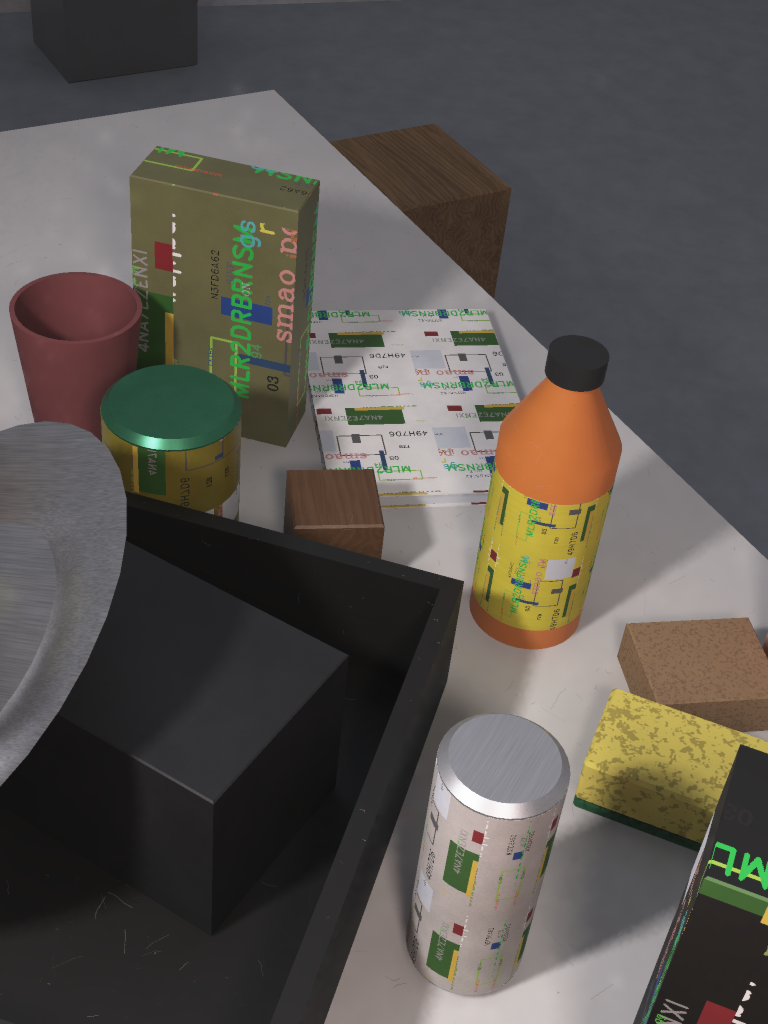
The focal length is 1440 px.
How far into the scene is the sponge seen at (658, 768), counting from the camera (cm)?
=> About 69.6 centimetres
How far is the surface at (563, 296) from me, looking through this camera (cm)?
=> About 240.0 centimetres
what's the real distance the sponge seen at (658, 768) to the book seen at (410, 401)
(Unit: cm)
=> About 33.8 centimetres
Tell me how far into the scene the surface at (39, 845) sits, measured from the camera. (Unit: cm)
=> About 66.9 centimetres
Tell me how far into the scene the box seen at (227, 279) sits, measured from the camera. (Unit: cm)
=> About 84.3 centimetres
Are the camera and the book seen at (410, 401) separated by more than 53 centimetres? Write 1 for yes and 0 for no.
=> 1
